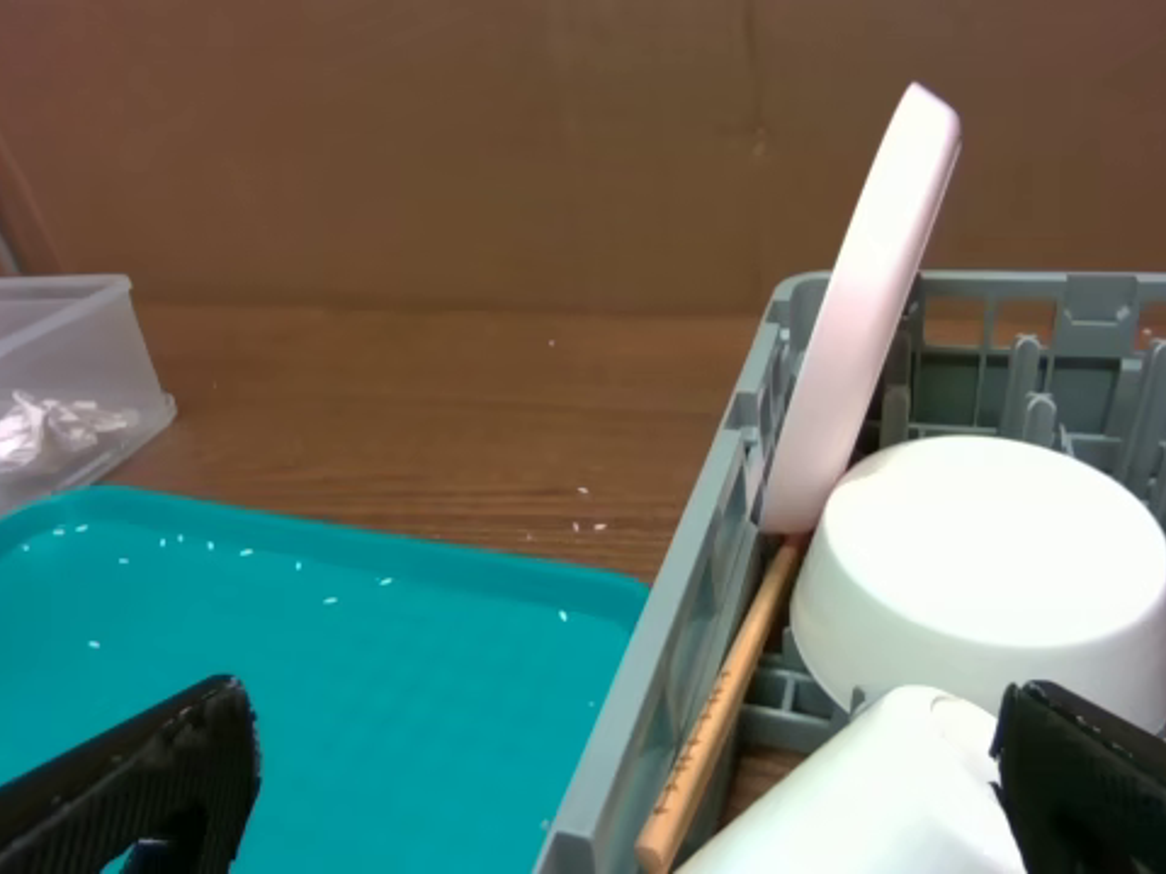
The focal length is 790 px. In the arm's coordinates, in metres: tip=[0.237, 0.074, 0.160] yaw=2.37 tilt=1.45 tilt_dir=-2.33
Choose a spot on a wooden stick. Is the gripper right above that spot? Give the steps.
Wooden stick: at (669, 824)
Going straight down, the gripper lands: below the picture
Offset right in the picture: about 0.000 m
Offset up in the picture: about 0.045 m
Picture right, in the arm's axes = (cos(yaw), sin(yaw)) = (cos(2.37), sin(2.37)) = (-0.717, 0.697)
Picture up, in the arm's axes = (-sin(yaw), cos(yaw)) = (-0.697, -0.717)
Move = offset right * picture right + offset up * picture up = 0.000 * (-0.717, 0.697) + 0.045 * (-0.697, -0.717) = (-0.031, -0.032) m
Goal = tip + move = (0.237, 0.074) + (-0.031, -0.032) = (0.206, 0.042) m
Distance to move = sqrt((-0.031)^2 + (-0.032)^2) = 0.045 m
Lined up (within 0.02 m)? 0.045 >= 0.02, so no
